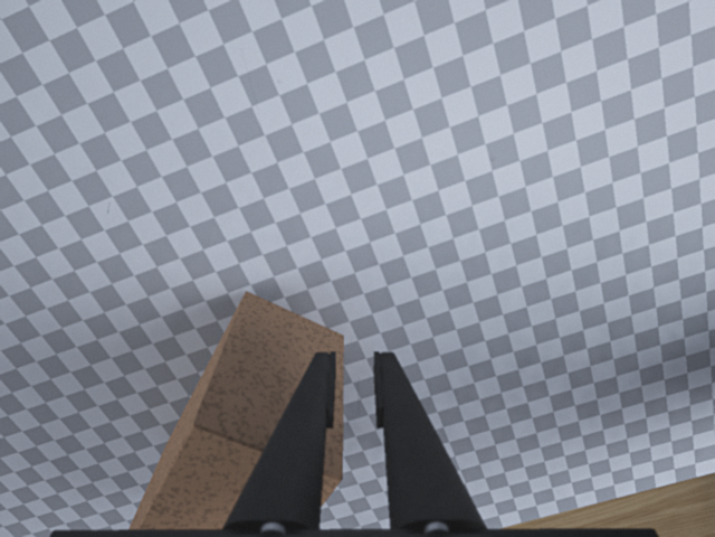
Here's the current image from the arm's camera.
Operator: Now find how far the spot at 487,90 is from the box near 239,417.
Options: 16.0 cm | 32.2 cm | 64.9 cm | 130.7 cm
Robot: 16.0 cm
Operator: Now find how far the spot at 106,536 is from the spot at 344,135.
Options: 32.7 cm | 46.9 cm | 15.9 cm | 22.8 cm
Robot: 15.9 cm
Operator: Now find how far the spot at 597,213 is from the spot at 88,93.
Options: 11.3 cm | 45.5 cm | 91.3 cm | 22.7 cm
Robot: 22.7 cm
Operator: Now find how far the spot at 58,434 is from the spot at 359,311.
Options: 18.9 cm | 88.1 cm | 40.8 cm | 8.8 cm
Robot: 18.9 cm
Operator: How far away from the viewer does the box near 239,417 sit?
Options: 8.3 cm | 16.4 cm
Robot: 16.4 cm
